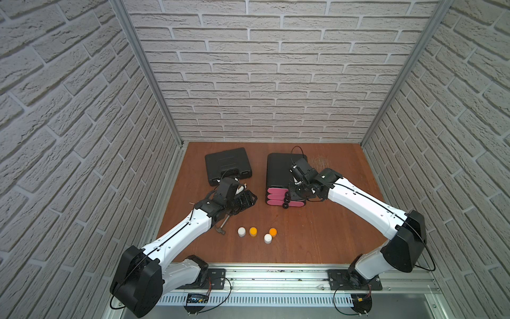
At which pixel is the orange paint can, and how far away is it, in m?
(272, 231), 0.856 m
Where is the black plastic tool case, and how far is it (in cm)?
(237, 160), 107.6 cm
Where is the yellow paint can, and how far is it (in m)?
(253, 232), 0.845 m
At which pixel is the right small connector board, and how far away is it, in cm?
(362, 302), 72.5 cm
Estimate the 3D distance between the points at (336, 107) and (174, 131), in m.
0.959
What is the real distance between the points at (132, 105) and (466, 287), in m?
1.397
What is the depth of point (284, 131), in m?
1.209
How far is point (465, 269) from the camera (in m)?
0.639
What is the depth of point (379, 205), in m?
0.477
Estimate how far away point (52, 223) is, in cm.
50.4
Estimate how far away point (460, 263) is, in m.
0.653
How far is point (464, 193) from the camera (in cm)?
63.6
